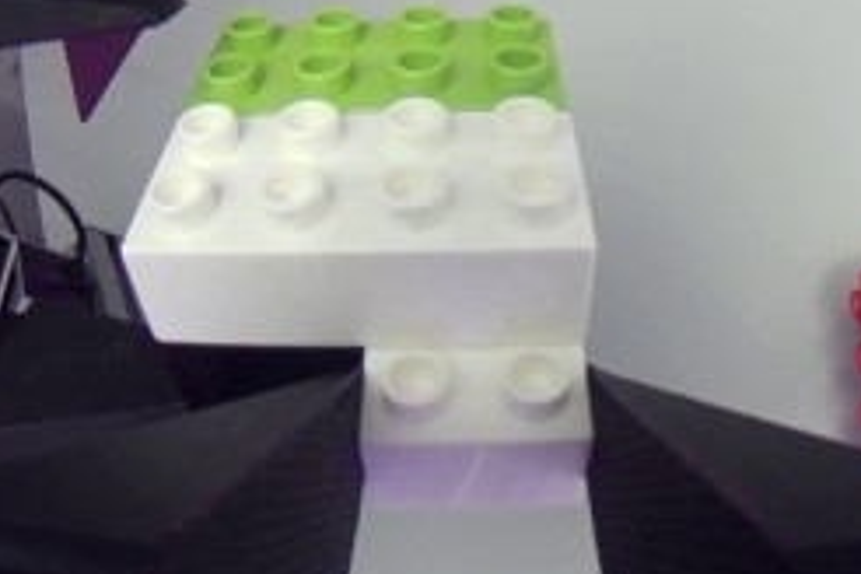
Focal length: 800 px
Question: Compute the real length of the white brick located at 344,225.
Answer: approx. 6.4 centimetres

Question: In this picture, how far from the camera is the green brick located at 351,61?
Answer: approx. 13.8 centimetres

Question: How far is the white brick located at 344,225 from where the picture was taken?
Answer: approx. 10.5 centimetres

